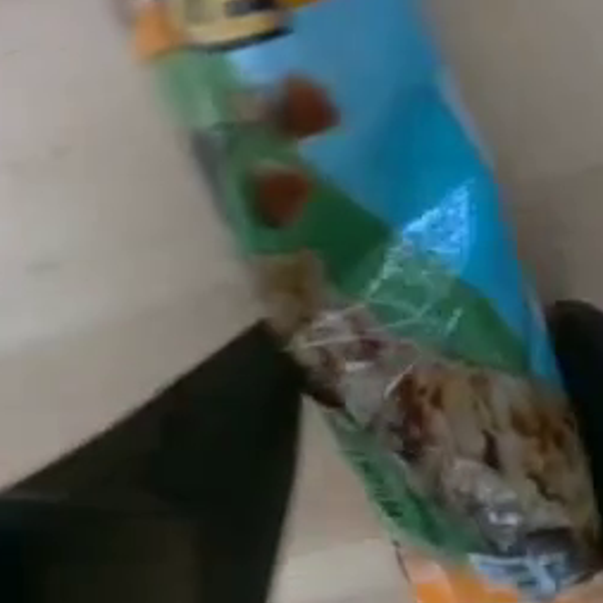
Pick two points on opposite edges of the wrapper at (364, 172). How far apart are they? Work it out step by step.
Physical size ≈ 2.6 cm
Opposite edges: (233, 228), (468, 129)
Size in the image = √((468 − 233)² + (228 − 129)²) = 255 px
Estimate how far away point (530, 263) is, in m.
0.100
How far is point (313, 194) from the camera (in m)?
0.075
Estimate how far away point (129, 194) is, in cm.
10.1
